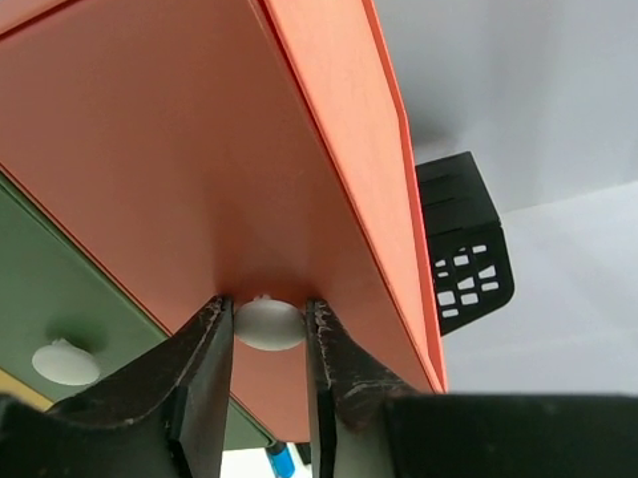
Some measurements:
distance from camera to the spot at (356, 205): 119 millimeters.
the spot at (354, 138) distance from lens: 140 millimeters.
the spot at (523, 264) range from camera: 953 millimeters.
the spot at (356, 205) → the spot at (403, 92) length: 470 millimeters.
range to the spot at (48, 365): 163 millimeters.
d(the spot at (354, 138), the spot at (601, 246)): 914 millimeters.
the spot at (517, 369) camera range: 912 millimeters.
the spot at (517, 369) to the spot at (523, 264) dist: 185 millimeters.
